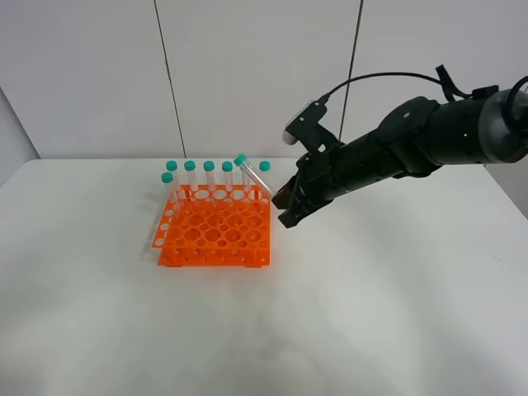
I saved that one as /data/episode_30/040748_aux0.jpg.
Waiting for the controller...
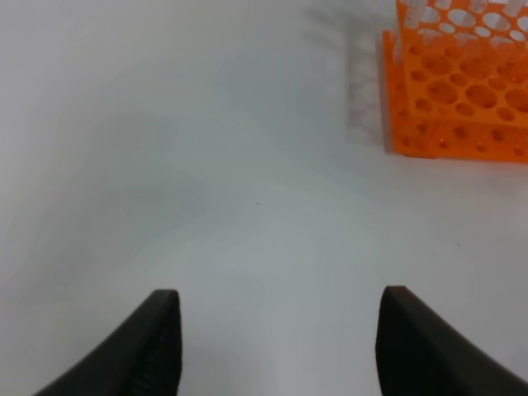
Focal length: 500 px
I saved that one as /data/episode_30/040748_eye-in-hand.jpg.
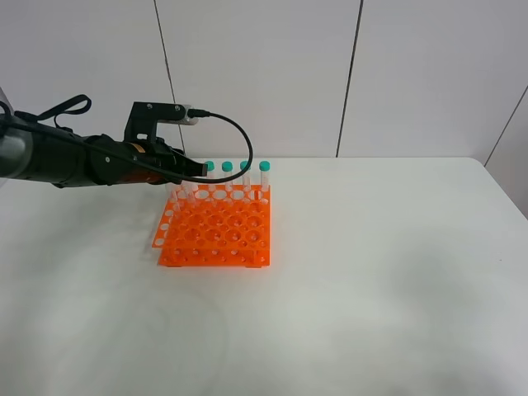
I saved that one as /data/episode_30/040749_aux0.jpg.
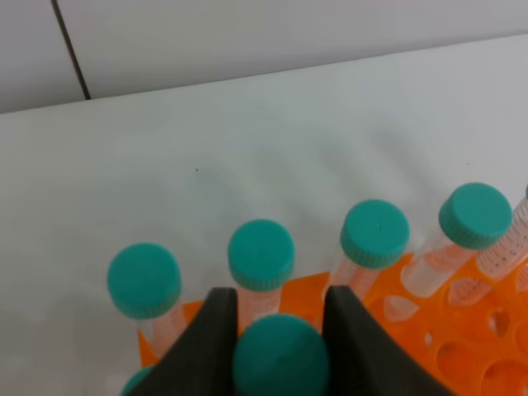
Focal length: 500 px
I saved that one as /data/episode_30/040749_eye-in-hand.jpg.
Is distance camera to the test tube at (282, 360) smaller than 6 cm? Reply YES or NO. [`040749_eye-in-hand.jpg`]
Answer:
NO
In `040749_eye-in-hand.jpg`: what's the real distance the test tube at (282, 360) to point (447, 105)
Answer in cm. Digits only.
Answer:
29.1
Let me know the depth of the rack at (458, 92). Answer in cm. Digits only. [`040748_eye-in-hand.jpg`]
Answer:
44.6
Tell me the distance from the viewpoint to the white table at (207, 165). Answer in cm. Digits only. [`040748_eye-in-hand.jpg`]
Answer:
44.5
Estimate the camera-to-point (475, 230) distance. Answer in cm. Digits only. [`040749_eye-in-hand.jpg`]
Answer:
15.7
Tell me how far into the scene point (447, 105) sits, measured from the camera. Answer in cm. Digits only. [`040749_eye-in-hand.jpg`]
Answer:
34.6
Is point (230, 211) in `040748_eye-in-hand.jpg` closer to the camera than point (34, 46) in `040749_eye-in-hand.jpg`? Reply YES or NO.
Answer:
NO
